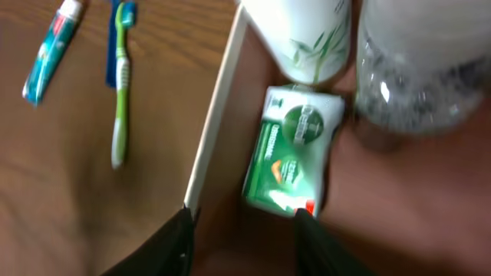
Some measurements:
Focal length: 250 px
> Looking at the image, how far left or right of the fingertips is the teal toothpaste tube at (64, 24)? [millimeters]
Left by 221mm.
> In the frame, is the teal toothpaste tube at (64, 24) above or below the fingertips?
Above.
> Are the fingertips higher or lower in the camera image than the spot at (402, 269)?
Higher.
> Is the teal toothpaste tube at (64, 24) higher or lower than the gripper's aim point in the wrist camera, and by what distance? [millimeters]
Up by 72mm.
